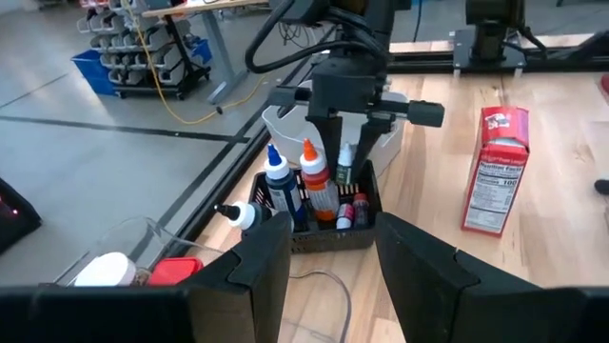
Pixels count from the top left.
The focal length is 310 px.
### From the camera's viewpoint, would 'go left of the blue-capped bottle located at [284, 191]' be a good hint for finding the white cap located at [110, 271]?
yes

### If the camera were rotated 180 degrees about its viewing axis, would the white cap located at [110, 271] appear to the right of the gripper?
yes

